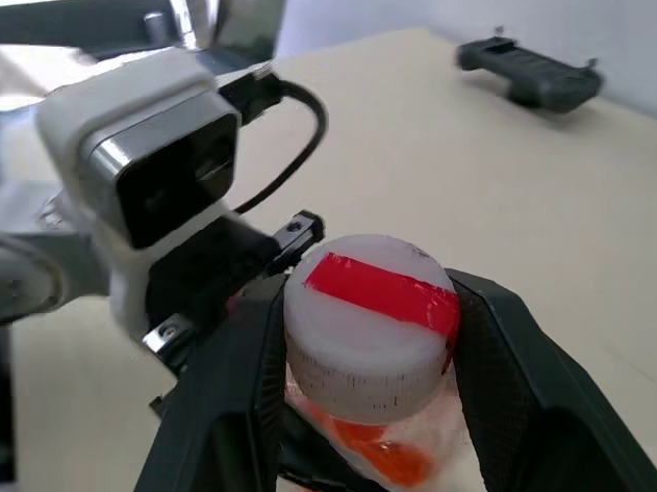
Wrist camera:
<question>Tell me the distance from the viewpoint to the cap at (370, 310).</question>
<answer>Its depth is about 83 millimeters.</answer>
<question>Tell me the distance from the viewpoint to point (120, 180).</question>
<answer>Its depth is about 102 millimeters.</answer>
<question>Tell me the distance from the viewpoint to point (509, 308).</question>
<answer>Its depth is about 75 millimeters.</answer>
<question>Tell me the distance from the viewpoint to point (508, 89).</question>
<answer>Its depth is about 606 millimeters.</answer>
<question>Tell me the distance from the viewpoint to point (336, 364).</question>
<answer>Its depth is about 77 millimeters.</answer>
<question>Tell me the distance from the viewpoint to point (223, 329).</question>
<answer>Its depth is about 76 millimeters.</answer>
